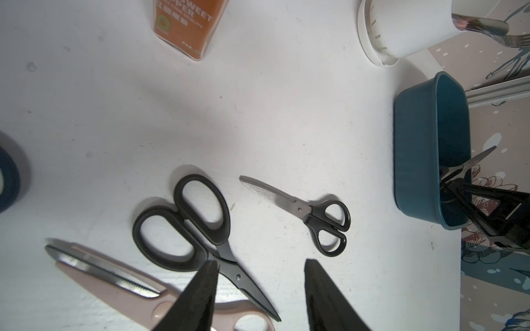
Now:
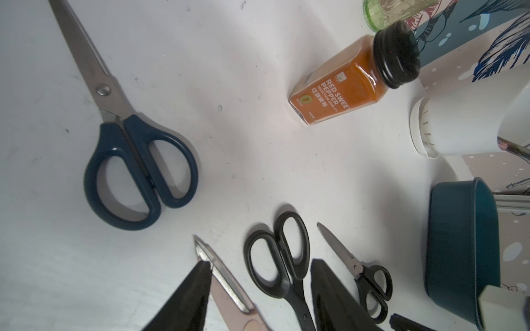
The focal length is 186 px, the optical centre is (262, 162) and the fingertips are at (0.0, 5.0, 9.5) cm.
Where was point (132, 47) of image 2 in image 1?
out of view
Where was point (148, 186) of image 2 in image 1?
out of view
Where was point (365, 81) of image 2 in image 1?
out of view
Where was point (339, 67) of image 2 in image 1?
out of view
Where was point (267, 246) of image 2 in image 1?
[167, 221]
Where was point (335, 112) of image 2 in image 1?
[204, 29]
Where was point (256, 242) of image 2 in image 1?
[147, 221]
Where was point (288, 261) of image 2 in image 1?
[200, 230]
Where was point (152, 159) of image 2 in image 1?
out of view
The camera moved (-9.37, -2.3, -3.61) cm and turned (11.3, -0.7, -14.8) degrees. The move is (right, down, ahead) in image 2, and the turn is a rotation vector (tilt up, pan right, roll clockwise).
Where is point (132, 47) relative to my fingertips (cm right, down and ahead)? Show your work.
Match in image 1: out of view, so can't triangulate
Depth: about 14.0 cm
Right of the camera: about -9.8 cm
Down from the camera: about -8.1 cm
From the fingertips = (right, down, depth) - fingertips = (-9.8, -8.1, 14.0) - (0.0, 5.0, 9.5) = (-9.8, -13.1, 4.5) cm
Between the fingers? no
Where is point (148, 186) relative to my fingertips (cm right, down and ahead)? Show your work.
Match in image 1: out of view, so can't triangulate
Depth: about 12.8 cm
Right of the camera = (x - centre x) * depth / focal length = (148 - 262) * 12.8 / 186 = -7.8 cm
Down from the camera = (y - centre y) * depth / focal length = (186 - 162) * 12.8 / 186 = 1.7 cm
From the fingertips = (right, down, depth) - fingertips = (-7.8, 1.7, 12.8) - (0.0, 5.0, 9.5) = (-7.8, -3.3, 3.3) cm
Between the fingers? no
